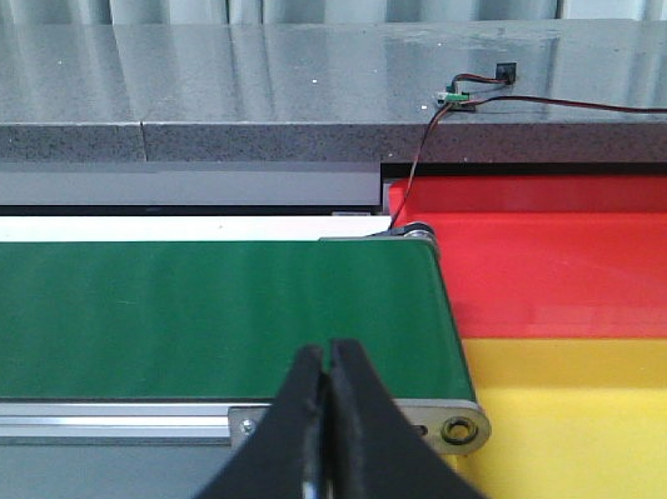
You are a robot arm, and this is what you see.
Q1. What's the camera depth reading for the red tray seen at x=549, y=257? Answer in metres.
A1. From the look of it, the red tray seen at x=549, y=257 is 0.515 metres from the camera.

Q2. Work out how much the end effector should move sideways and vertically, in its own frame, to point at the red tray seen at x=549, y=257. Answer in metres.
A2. In the gripper's own frame, pointing the fingers straight at the red tray seen at x=549, y=257 calls for a shift of 0.183 metres to the right and 0.136 metres down.

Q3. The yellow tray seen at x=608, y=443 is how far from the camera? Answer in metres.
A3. The yellow tray seen at x=608, y=443 is at a depth of 0.333 metres.

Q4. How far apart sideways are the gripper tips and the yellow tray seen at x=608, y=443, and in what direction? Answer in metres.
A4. The lateral offset of the yellow tray seen at x=608, y=443 from the gripper fingertips is 0.149 metres to the right.

